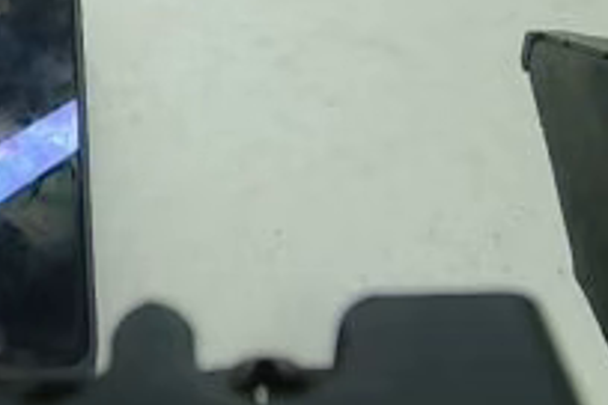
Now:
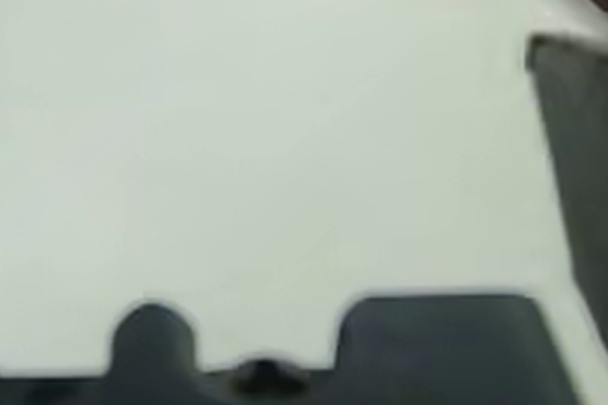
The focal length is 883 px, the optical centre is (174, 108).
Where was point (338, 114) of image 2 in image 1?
out of view
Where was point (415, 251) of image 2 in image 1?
out of view
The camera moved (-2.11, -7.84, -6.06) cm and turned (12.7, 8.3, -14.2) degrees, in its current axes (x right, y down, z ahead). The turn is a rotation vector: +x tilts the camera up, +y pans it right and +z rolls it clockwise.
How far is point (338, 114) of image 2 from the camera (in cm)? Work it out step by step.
Match in image 1: out of view, so can't triangulate
Depth ≈ 41.6 cm
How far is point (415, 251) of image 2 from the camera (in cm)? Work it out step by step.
Match in image 1: out of view, so can't triangulate
Depth ≈ 36.6 cm
